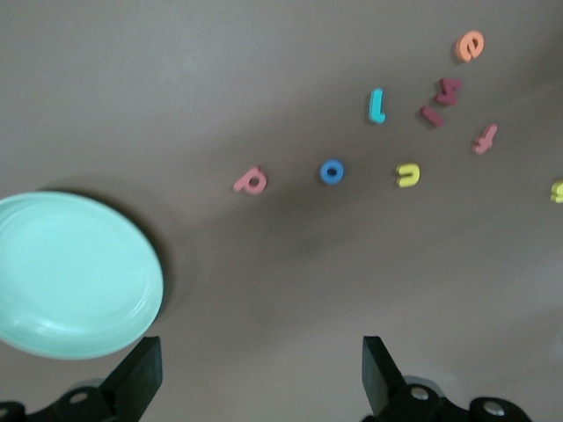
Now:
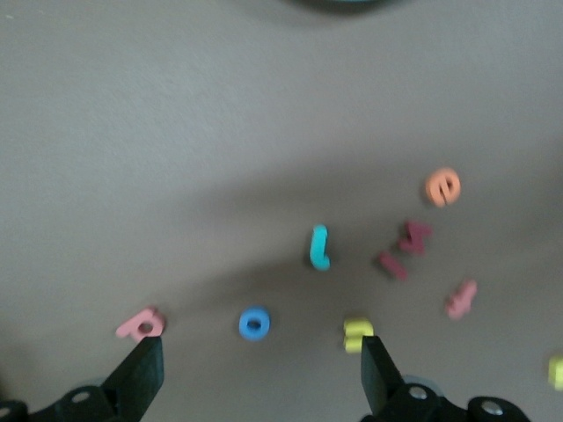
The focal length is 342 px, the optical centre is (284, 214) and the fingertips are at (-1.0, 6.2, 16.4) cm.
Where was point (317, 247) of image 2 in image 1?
[375, 107]
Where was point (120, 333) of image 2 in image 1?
[236, 188]
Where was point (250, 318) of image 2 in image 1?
[328, 167]
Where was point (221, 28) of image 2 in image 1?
out of view
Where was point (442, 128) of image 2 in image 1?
out of view
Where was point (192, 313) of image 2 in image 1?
[286, 168]
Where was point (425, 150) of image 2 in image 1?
[456, 15]
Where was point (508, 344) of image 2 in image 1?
[520, 172]
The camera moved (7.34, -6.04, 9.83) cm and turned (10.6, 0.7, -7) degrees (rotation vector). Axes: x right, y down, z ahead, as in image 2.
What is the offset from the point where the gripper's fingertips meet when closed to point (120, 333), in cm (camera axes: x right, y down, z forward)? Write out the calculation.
In image 1: (236, 188)
Lens distortion: small
With the camera's turn undone = (236, 188) rotated by (-10.6, -0.7, 7) degrees = (231, 245)
Parallax in x = 231 - 120 = 111 px
Pixels from centre = 231 - 284 = -53 px
Depth = (focal length * move right - pixels from centre * move ahead) / parallax = (342 * 7.34 - (-53) * 9.83) / 111 = (2510.28 - (-520.99)) / 111 = 3031.27 / 111 = 27.3 cm
Right of the camera = (x - centre x) * depth / focal length = (120 - 284) * 27.3 / 342 = -13.1 cm
Down from the camera = (y - centre y) * depth / focal length = (333 - 214) * 27.3 / 342 = 9.5 cm
From the fingertips = (right, down, depth) - fingertips = (-13.1, 9.5, 27.3) - (-1.0, 6.2, 16.4) = (-12.1, 3.3, 10.9) cm
Would closing now pinch that exact spot? no
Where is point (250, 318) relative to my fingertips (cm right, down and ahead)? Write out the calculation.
In image 1: (328, 167)
Lens distortion: small
With the camera's turn undone = (328, 167) rotated by (-10.6, -0.7, 7) degrees = (325, 236)
Parallax in y = 236 - 318 = -82 px
Pixels from centre = 236 - 214 = 22 px
Depth = (focal length * move down - pixels from centre * move ahead) / parallax = (342 * (-6.04) - 22 * 9.83) / (-82) = (-2065.68 - 216.26) / (-82) = -2281.94 / (-82) = 27.8 cm
Right of the camera = (x - centre x) * depth / focal length = (250 - 284) * 27.8 / 342 = -2.8 cm
Down from the camera = (y - centre y) * depth / focal length = (318 - 214) * 27.8 / 342 = 8.5 cm
From the fingertips = (right, down, depth) - fingertips = (-2.8, 8.5, 27.8) - (-1.0, 6.2, 16.4) = (-1.8, 2.3, 11.4) cm
Would closing now pinch that exact spot? no
